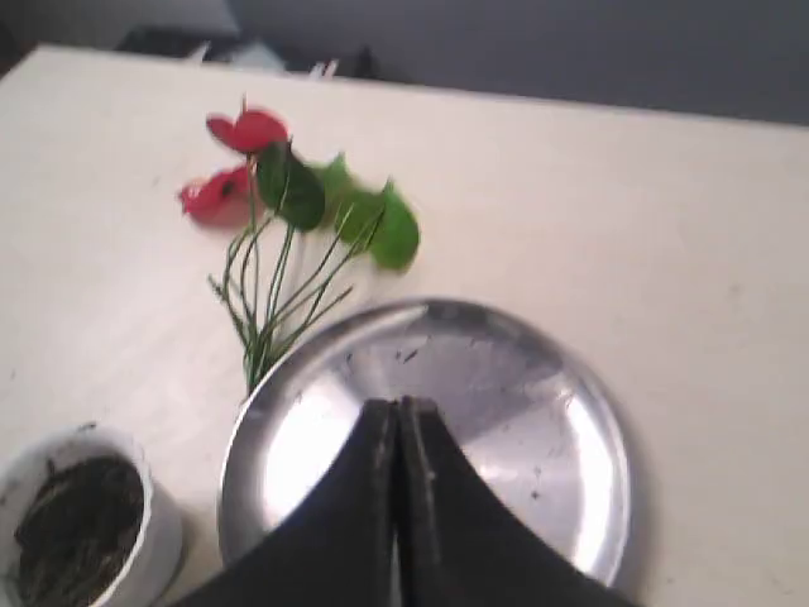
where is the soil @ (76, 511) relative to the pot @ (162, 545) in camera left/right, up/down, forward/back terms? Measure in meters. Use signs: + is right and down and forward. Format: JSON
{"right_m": -0.055, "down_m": -0.017, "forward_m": 0.009}
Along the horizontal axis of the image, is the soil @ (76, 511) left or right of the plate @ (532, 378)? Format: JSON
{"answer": "left"}
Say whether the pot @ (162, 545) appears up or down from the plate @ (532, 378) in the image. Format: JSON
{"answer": "down"}
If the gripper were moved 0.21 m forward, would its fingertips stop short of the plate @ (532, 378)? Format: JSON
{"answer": true}
